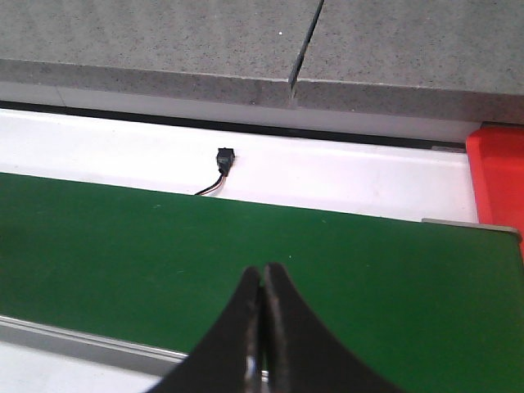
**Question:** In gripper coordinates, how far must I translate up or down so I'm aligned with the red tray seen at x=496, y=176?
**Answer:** down by 8.1cm

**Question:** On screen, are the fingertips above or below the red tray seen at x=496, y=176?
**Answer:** below

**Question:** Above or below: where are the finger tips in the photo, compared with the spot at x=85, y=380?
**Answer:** above

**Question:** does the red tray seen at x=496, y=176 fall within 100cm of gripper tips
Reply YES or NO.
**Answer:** YES

